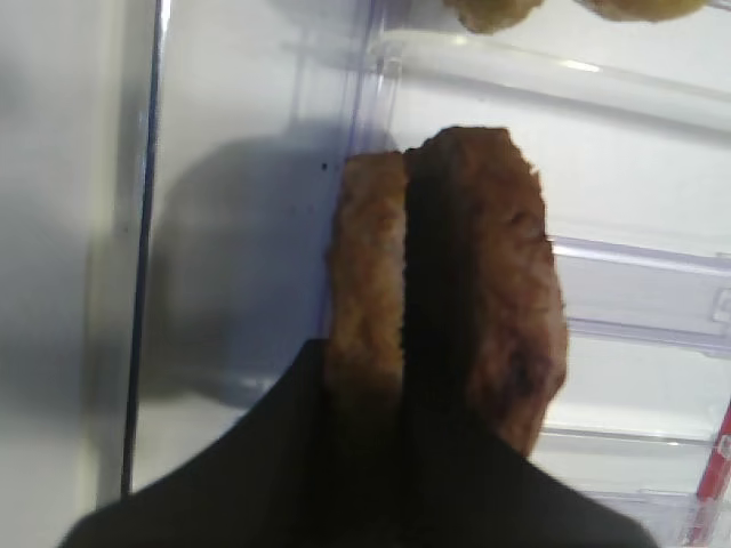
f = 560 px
**How much further away from here is the point at 400,50 than the point at 505,324 in centimetres?**
7.6 cm

**How much further away from here is the point at 683,176 than the upright meat patties at pixel 457,287 in centimetres?**
8.9 cm

**How much further away from here is the point at 39,365 than the point at 284,386 in centimetres?**
8.4 cm

**Camera distance of the point at 249,72 in centimetres?**
16.5 cm

**distance from camera to the point at 110,320 in centimetres?**
17.9 cm

**Could you tell me how far apart the point at 284,386 and the upright meat patties at pixel 457,287 really are in centimetres?**
3.6 cm

**Measure the straight-line distance from the point at 249,72 to the point at 39,365. In centimetres, please.**
11.4 cm

